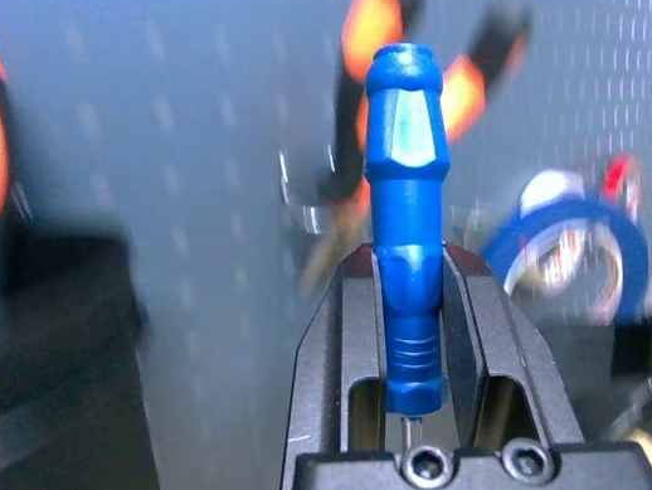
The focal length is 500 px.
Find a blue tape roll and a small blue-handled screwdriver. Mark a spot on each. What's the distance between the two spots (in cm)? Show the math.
Blue tape roll: pixel (501, 248), depth ≈ 26.7 cm
Small blue-handled screwdriver: pixel (407, 139), depth ≈ 11.8 cm
Difference across the image ≈ 6.2 cm
Depth difference = 26.7 - 11.8 = 14.9 cm
Total distance = √(difference across the image² + depth difference²) = √(6.2² + 14.9²) = 16.1 cm
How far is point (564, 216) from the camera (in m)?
0.289
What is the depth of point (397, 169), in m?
0.118
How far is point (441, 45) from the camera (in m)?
0.210
